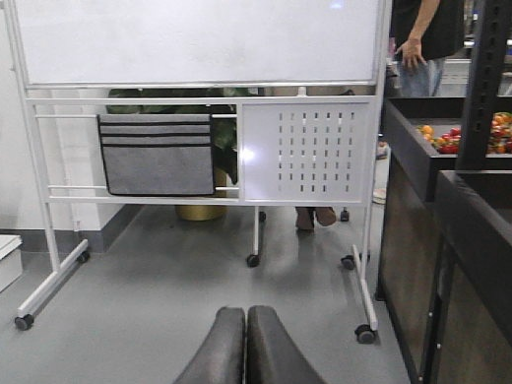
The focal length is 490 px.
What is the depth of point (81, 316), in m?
1.837
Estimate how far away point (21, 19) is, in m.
1.604
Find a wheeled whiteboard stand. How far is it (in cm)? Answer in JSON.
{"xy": [305, 147], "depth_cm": 166.8}
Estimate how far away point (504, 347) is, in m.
0.835
